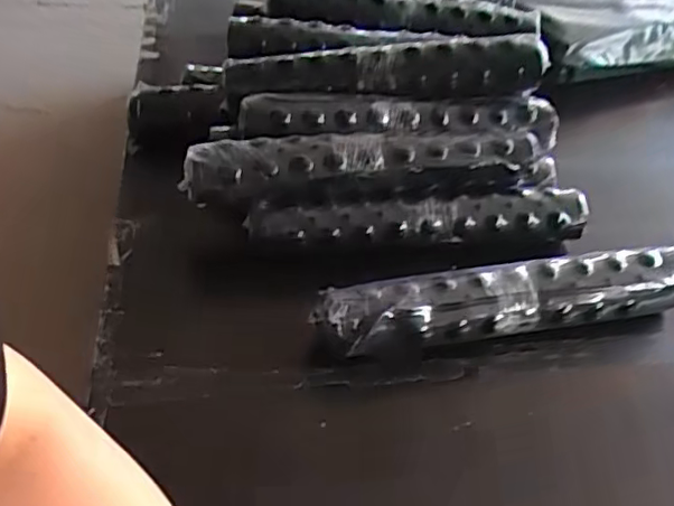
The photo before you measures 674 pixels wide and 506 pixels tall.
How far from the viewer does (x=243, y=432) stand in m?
0.707

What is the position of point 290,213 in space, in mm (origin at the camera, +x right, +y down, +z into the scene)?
(-54, -46, 758)

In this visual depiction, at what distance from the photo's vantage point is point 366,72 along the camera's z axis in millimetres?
802

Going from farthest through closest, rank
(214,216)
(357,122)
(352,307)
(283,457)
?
(214,216), (357,122), (283,457), (352,307)

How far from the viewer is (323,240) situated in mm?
785

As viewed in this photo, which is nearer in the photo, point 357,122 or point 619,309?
point 619,309

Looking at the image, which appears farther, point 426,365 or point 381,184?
point 381,184

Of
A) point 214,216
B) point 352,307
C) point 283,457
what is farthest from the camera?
point 214,216

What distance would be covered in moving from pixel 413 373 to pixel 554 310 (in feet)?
0.527

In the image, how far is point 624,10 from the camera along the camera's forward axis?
3.686 ft

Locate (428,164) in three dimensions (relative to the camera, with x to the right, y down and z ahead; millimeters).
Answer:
(105, -103, 758)

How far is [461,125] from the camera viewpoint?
0.813 m

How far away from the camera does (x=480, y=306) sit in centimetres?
67.0

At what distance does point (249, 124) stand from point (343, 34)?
0.174 meters

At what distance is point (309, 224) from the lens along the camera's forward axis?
0.759 metres

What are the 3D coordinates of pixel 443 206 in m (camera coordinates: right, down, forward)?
(0.124, -0.054, 0.763)

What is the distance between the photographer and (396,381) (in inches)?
26.82

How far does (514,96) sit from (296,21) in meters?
0.322

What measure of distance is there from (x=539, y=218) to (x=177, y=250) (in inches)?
19.69

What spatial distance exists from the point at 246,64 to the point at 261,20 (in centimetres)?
9.1

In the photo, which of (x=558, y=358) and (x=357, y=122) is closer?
(x=558, y=358)

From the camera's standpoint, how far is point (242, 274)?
948 millimetres

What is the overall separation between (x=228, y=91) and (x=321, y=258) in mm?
285
